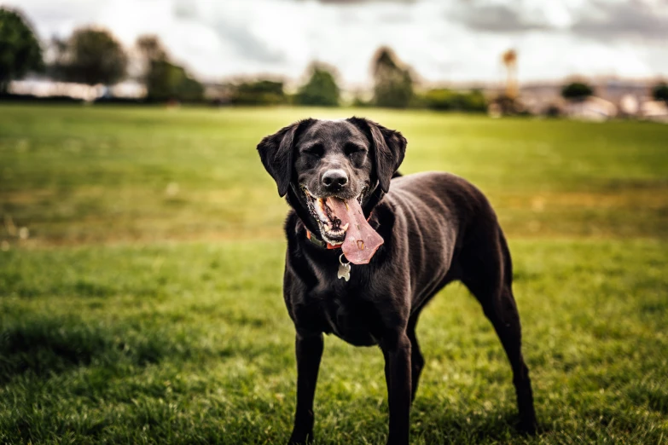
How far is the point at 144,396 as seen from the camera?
14.0 feet

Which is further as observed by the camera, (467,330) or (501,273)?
(467,330)

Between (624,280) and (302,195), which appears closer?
(302,195)

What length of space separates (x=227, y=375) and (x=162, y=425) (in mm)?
833

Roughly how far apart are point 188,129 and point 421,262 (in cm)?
3701

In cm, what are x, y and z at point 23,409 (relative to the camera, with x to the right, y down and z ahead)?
(-211, 127, 400)

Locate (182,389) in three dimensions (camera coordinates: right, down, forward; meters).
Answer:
(-1.16, 1.27, 4.49)

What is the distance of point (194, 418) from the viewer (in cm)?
402

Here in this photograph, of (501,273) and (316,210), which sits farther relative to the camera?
(501,273)

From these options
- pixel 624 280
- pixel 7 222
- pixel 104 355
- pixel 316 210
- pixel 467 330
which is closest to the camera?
pixel 316 210

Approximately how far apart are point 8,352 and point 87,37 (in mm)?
41467

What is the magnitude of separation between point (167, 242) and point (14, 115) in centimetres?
3619

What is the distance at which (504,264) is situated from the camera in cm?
417

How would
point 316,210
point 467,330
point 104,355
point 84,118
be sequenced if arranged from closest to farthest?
point 316,210
point 104,355
point 467,330
point 84,118

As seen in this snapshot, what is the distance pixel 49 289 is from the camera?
6730 mm

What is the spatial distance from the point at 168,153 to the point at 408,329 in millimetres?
22538

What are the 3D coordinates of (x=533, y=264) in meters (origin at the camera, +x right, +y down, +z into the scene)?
(2.77, 0.59, 8.18)

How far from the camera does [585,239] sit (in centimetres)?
1054

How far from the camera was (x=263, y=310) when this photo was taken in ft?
20.9

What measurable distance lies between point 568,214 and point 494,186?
14.8 feet

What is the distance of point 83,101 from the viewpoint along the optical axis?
7288 centimetres

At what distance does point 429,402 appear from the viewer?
433 centimetres

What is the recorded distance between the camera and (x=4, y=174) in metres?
17.3
